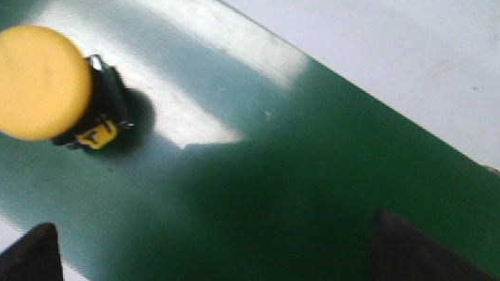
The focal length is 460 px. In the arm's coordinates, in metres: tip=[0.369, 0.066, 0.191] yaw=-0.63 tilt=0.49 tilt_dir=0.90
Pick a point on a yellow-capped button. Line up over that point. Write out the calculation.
Yellow-capped button: pixel (30, 77)
Going straight down, the gripper lands at: (217, 222)
Error right in the image ≈ -0.058 m
Error up in the image ≈ 0.052 m
Image right, in the arm's axes = (cos(yaw), sin(yaw)) = (cos(-0.63), sin(-0.63)) = (0.808, -0.589)
Image up, in the arm's axes = (-sin(yaw), cos(yaw)) = (0.589, 0.808)
Move = error right × image right + error up × image up = -0.058 × (0.808, -0.589) + 0.052 × (0.589, 0.808) = (-0.016, 0.076) m
Target = tip + move = (0.369, 0.066) + (-0.016, 0.076) = (0.353, 0.142) m
Length of the move = √((-0.016)² + 0.076²) = 0.078 m
Already lined up (within 0.02 m)? 0.078 ≥ 0.02, so no
